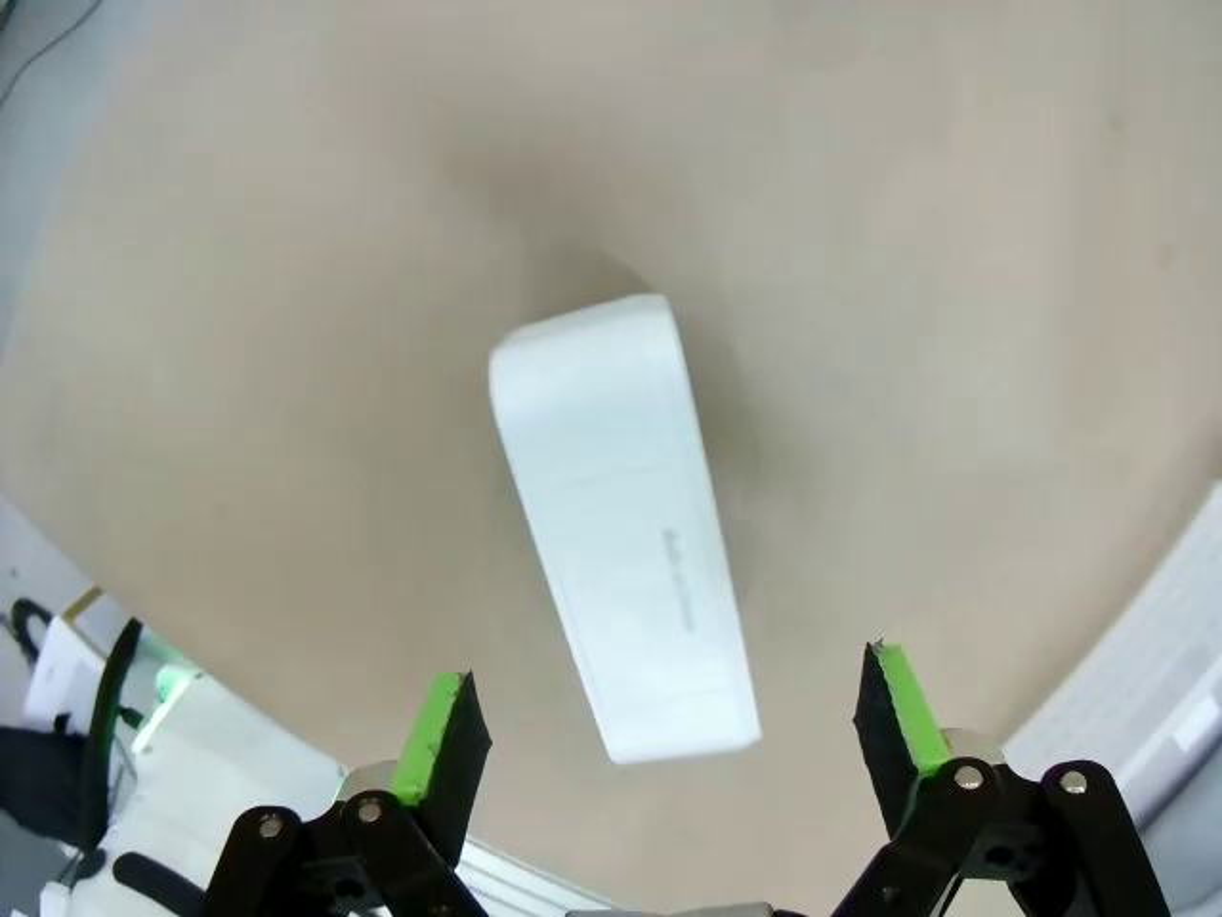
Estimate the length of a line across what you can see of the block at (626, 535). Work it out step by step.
Physical size ≈ 4.6 cm
Edges: (538, 555), (717, 515)
Apparent size = sqrt((717 - 538)^2 + (555 - 515)^2) = 183 px
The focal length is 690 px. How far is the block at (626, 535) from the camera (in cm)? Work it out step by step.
Depth = focal length * physical size / apparent size = 690 * 4.6 / 183 = 17.3 cm
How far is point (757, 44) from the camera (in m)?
0.191
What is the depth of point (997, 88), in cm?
19.3
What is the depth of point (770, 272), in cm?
21.9
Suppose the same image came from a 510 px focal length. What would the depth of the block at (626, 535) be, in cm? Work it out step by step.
Depth = focal length * physical size / apparent size = 510 * 4.6 / 183 = 12.8 cm
